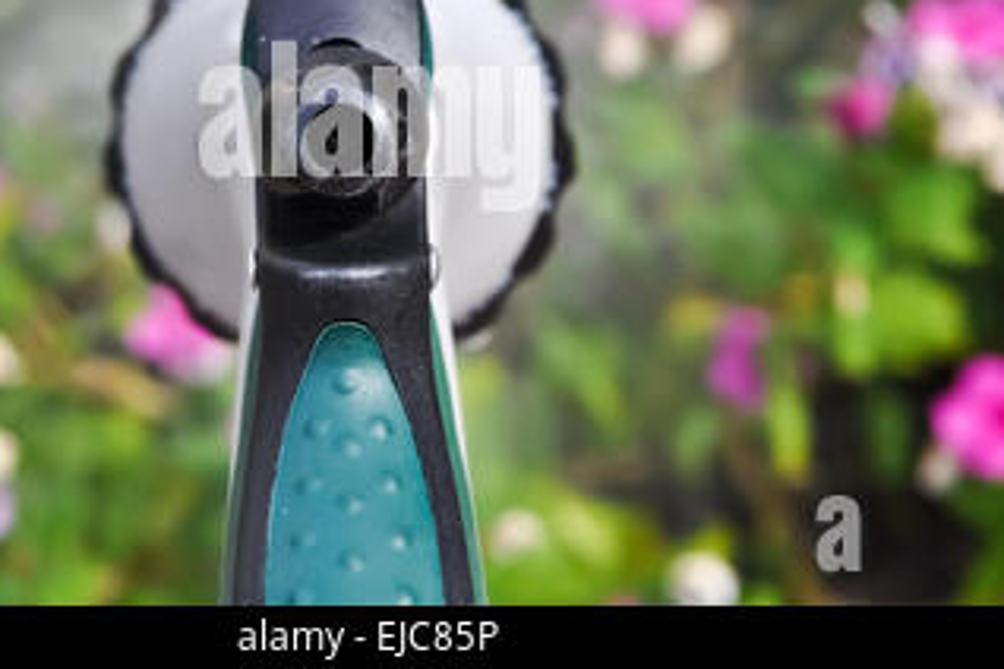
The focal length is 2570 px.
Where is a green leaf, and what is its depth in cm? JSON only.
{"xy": [901, 326], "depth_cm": 65.6}
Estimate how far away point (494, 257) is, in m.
0.422
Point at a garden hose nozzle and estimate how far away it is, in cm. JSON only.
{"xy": [345, 228], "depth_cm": 37.3}
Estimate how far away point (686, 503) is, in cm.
77.1
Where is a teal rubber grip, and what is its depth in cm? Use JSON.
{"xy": [348, 487], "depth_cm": 37.2}
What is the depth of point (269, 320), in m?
0.380
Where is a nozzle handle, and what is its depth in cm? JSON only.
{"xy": [352, 455], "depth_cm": 37.5}
